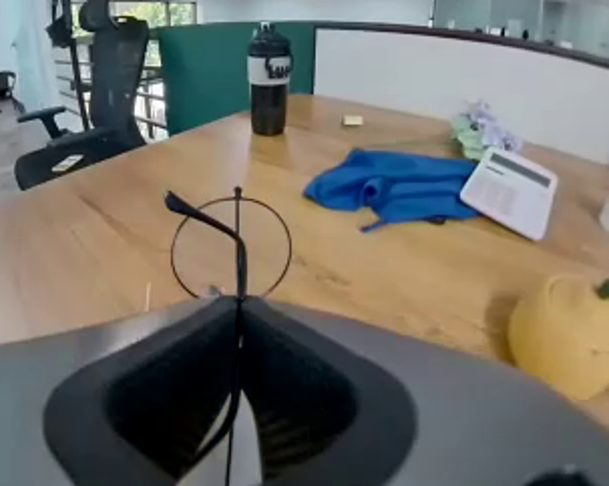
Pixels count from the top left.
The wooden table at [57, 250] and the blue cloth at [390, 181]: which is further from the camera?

the blue cloth

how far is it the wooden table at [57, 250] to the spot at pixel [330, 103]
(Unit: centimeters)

Around 75.2 cm.

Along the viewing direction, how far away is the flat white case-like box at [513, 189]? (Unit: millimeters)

That's 412 mm.

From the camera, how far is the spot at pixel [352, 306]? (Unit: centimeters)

Estimated at 28.1 cm.

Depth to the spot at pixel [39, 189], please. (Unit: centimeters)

I'd say 34.4 cm.

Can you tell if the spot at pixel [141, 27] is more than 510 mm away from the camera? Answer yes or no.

yes

